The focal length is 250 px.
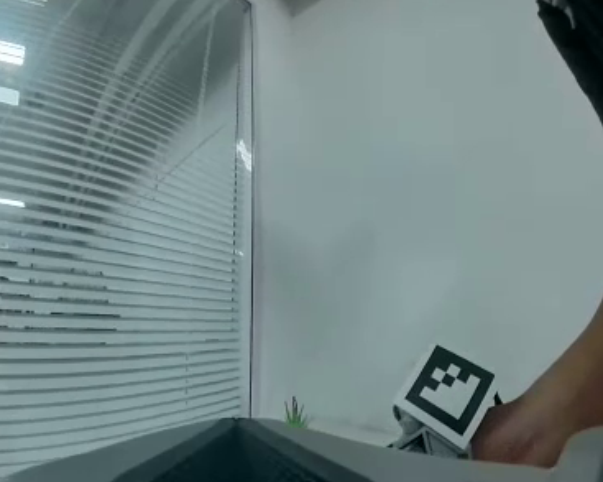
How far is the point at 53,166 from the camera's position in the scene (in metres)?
0.287

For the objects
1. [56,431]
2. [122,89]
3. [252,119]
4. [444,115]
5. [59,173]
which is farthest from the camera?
[252,119]

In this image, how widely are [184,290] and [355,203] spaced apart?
433 millimetres

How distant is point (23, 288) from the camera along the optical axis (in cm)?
21.4

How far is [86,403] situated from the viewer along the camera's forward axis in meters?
0.235

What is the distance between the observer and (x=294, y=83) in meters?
0.753

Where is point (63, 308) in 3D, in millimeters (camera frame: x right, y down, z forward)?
(-358, 87, 258)

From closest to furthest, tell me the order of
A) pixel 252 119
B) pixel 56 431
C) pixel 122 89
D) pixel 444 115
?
1. pixel 56 431
2. pixel 122 89
3. pixel 444 115
4. pixel 252 119

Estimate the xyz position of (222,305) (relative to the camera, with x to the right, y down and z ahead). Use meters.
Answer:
(-0.181, 0.147, 0.541)

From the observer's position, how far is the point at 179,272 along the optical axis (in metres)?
0.464

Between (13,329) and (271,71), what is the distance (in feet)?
3.218

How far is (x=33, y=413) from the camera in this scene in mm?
164

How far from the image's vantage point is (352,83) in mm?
695

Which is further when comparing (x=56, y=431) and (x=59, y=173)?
(x=59, y=173)

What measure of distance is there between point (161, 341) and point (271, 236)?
368mm

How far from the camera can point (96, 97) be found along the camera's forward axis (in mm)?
369

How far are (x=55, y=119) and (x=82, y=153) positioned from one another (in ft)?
0.284

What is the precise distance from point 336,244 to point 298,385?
343mm

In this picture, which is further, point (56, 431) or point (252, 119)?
point (252, 119)

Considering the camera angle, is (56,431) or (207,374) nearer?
(56,431)

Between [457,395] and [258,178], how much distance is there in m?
0.652

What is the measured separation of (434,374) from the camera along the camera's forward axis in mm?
176

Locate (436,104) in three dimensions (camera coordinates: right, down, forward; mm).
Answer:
(352, -356, 612)
